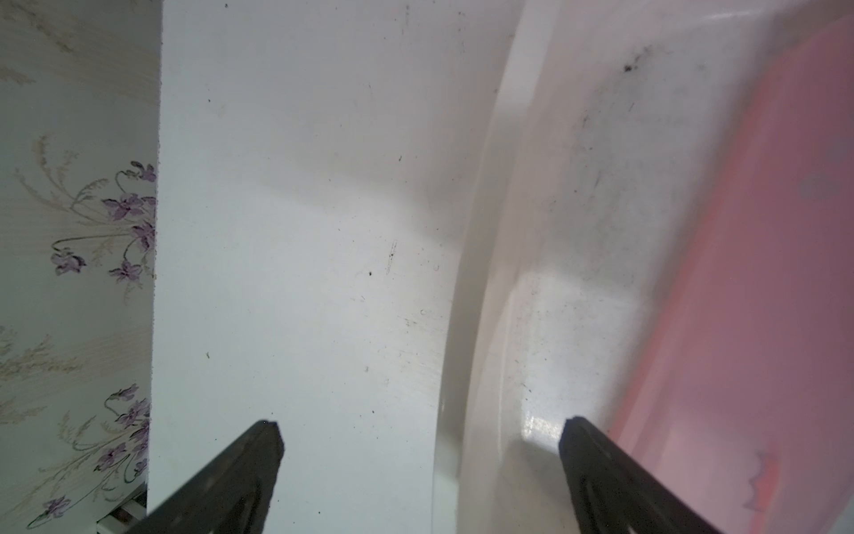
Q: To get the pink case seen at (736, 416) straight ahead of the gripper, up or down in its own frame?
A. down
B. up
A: A
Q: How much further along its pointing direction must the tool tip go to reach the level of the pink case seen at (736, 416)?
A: 2.9 centimetres
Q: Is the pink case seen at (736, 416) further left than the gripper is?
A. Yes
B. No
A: B
